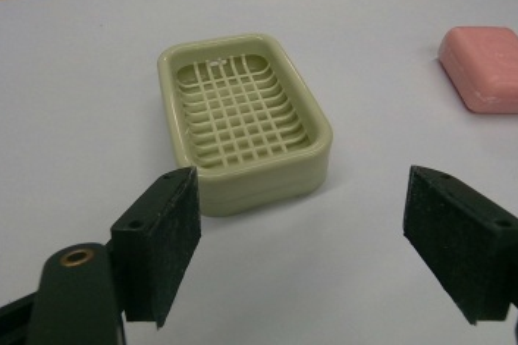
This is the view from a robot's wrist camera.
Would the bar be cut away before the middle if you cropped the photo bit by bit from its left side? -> No.
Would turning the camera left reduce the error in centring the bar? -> No.
